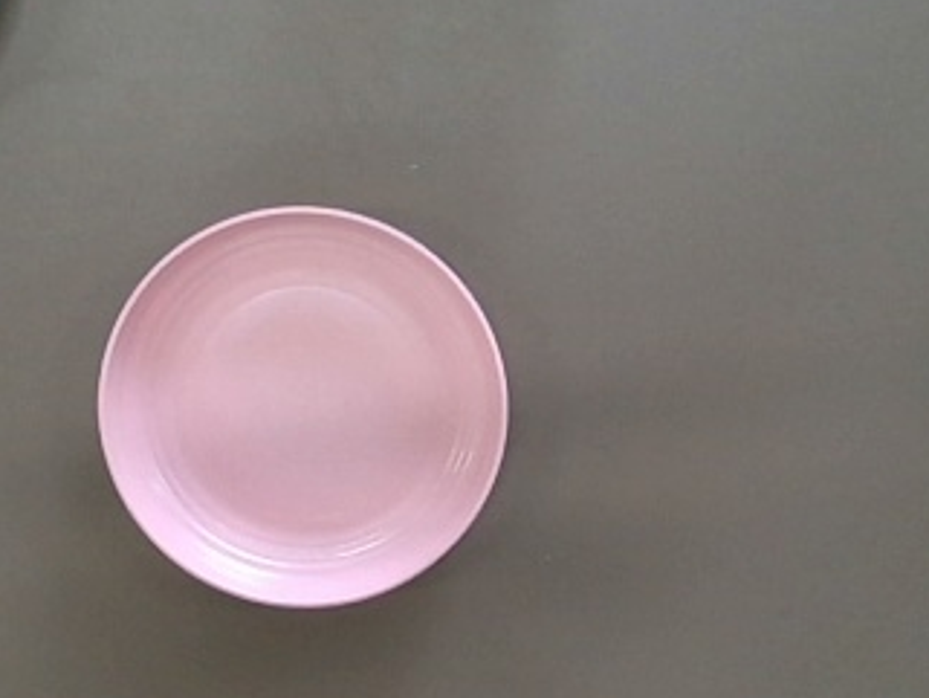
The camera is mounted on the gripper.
the pink plate @ column 299, row 392 est. width	0.197 m
the pink plate @ column 299, row 392 distance to camera	0.565 m
